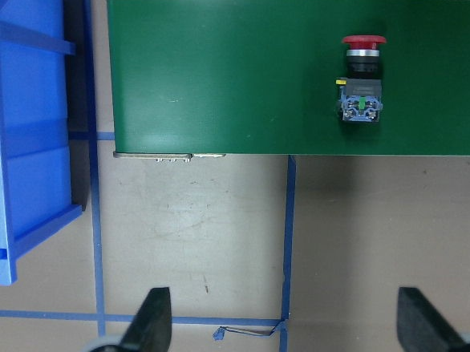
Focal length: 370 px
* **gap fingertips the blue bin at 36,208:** 0.324 meters.
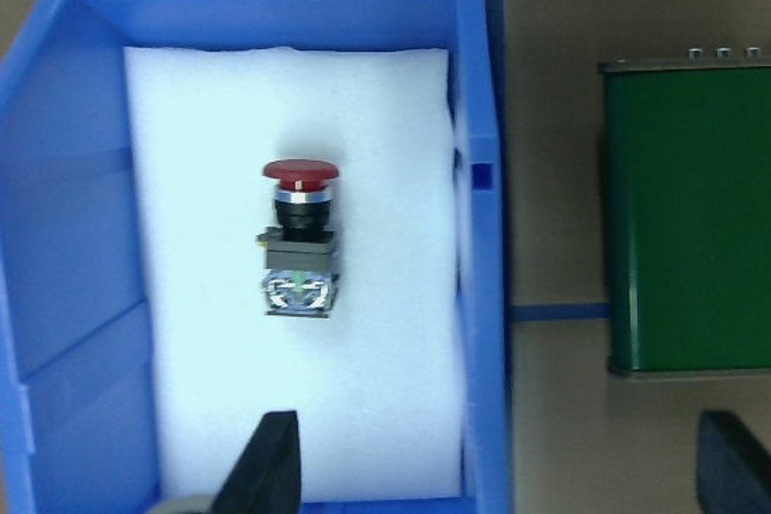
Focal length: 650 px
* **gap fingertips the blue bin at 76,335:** 0.232 meters.
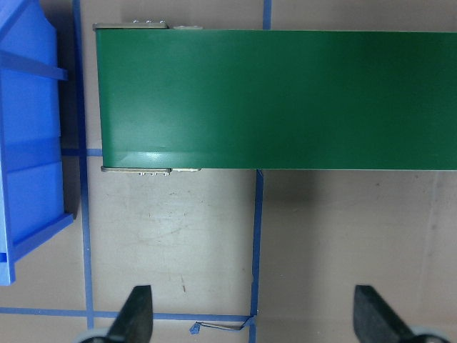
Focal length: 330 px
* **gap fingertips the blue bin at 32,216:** 0.325 meters.
